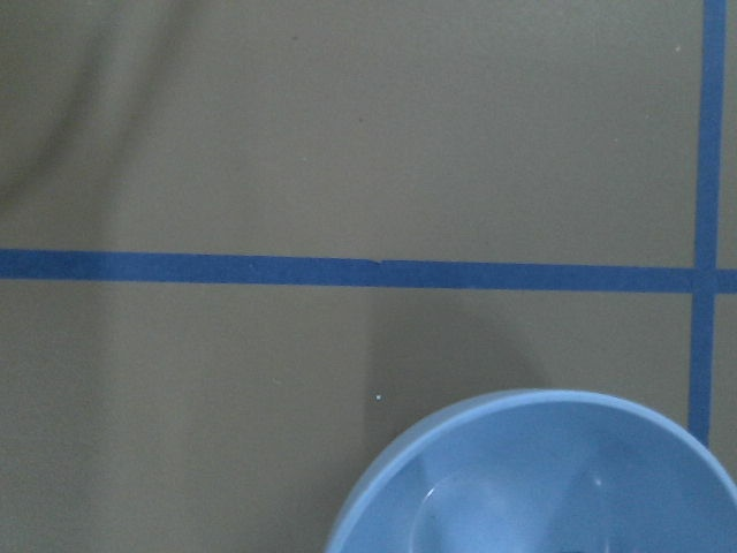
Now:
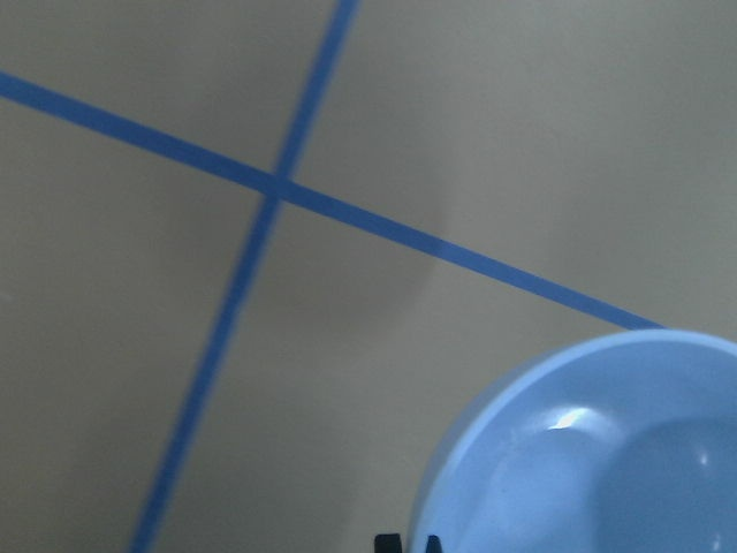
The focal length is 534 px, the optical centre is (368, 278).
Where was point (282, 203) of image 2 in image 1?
[716, 297]
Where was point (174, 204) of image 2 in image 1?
[608, 341]
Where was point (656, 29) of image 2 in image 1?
out of view
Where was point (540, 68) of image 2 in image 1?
out of view
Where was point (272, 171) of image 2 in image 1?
[693, 264]
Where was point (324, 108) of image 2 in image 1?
[725, 173]
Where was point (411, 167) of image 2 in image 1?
out of view
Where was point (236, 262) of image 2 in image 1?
[685, 381]
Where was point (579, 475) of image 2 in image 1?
out of view
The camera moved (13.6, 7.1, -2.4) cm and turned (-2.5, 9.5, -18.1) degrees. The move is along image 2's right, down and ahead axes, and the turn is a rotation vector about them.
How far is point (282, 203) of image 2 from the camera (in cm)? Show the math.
In image 1: (716, 297)
Lens distortion: small
Without the rotation = (716, 297) rotated by (2.5, -9.5, 18.1) degrees = (584, 358)
Disparity in x = 584 − 282 = 302 px
Pixels from centre = 584 − 368 = 216 px
Depth = (focal length × move right − pixels from centre × move ahead) / disparity = (534 × 13.6 − 216 × (-2.4)) / 302 = (7262.4 − (-518.4)) / 302 = 7780.8 / 302 = 25.8 cm
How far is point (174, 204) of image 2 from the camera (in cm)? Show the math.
In image 1: (608, 341)
Lens distortion: small
Without the rotation = (608, 341) rotated by (2.5, -9.5, 18.1) degrees = (483, 369)
Disparity in x = 483 − 174 = 309 px
Pixels from centre = 483 − 368 = 115 px
Depth = (focal length × move right − pixels from centre × move ahead) / disparity = (534 × 13.6 − 115 × (-2.4)) / 309 = (7262.4 − (-276)) / 309 = 7538.4 / 309 = 24.4 cm
